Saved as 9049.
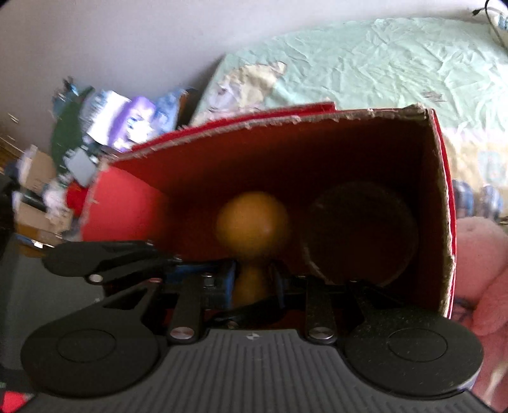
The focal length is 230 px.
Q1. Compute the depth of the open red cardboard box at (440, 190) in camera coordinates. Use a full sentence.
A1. As far as I can tell, the open red cardboard box at (440, 190) is 7.4 cm from the camera.

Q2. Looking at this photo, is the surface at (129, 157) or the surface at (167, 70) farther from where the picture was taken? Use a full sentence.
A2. Of the surface at (129, 157) and the surface at (167, 70), the one farther from the camera is the surface at (167, 70).

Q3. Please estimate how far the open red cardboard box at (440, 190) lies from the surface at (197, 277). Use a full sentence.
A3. Going straight from the open red cardboard box at (440, 190) to the surface at (197, 277) covers 10.6 cm.

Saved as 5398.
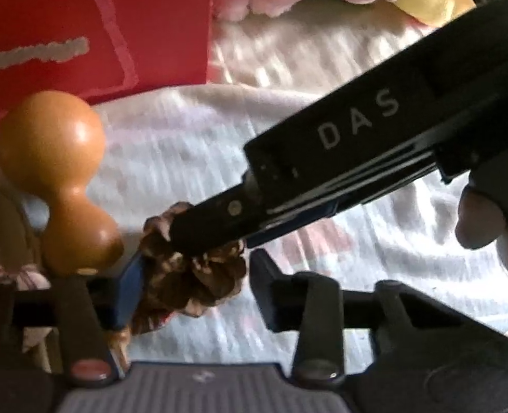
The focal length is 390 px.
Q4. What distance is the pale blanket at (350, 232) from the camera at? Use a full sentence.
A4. The pale blanket at (350, 232) sits 22.0 cm from the camera.

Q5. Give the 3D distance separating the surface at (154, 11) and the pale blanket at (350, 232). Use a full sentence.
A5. From the surface at (154, 11) to the pale blanket at (350, 232) it is 16.1 cm.

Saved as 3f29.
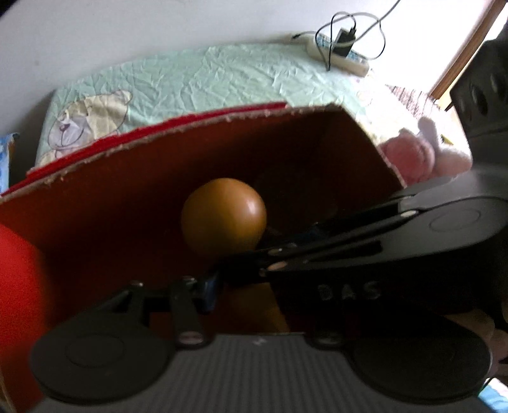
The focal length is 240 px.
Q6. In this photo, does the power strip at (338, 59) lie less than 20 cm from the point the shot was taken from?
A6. No

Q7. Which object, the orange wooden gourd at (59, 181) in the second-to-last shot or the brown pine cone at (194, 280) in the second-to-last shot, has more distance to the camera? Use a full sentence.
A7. In terms of distance to the camera, between the orange wooden gourd at (59, 181) in the second-to-last shot and the brown pine cone at (194, 280) in the second-to-last shot the larger belongs to the orange wooden gourd.

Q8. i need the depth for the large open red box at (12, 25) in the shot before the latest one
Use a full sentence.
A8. The z-distance from the camera to the large open red box at (12, 25) in the shot before the latest one is 14.1 cm.

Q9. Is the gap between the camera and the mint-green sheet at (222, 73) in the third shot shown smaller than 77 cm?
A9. Yes

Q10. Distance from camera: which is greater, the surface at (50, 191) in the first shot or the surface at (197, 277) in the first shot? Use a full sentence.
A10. Checking the surface at (50, 191) in the first shot against the surface at (197, 277) in the first shot, the farther from the camera turns out to be the surface at (50, 191) in the first shot.

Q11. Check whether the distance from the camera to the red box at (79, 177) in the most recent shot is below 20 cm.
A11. Yes

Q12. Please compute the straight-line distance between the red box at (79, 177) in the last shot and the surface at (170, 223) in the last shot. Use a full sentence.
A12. As the crow flies, the red box at (79, 177) in the last shot to the surface at (170, 223) in the last shot is 12.0 cm.

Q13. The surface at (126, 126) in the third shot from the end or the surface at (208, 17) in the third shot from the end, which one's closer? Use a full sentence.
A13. Of the surface at (208, 17) in the third shot from the end and the surface at (126, 126) in the third shot from the end, the one in front from the camera's view is the surface at (208, 17) in the third shot from the end.

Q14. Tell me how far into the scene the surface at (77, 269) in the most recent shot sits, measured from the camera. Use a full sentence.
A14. Measured from the camera, the surface at (77, 269) in the most recent shot is 19.1 cm away.

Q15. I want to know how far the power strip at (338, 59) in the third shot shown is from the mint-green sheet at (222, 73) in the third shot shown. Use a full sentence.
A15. The distance from the power strip at (338, 59) in the third shot shown to the mint-green sheet at (222, 73) in the third shot shown is 30.6 cm.

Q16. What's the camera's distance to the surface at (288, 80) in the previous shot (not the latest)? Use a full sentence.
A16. From where the picture was taken, the surface at (288, 80) in the previous shot (not the latest) is about 25.3 cm away.

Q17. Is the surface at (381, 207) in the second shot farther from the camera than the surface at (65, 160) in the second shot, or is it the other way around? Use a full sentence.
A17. Ranking the surface at (381, 207) in the second shot and the surface at (65, 160) in the second shot by depth, the farther comes out as the surface at (381, 207) in the second shot.

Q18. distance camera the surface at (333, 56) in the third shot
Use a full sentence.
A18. The surface at (333, 56) in the third shot appears at a camera distance of 47.4 cm.

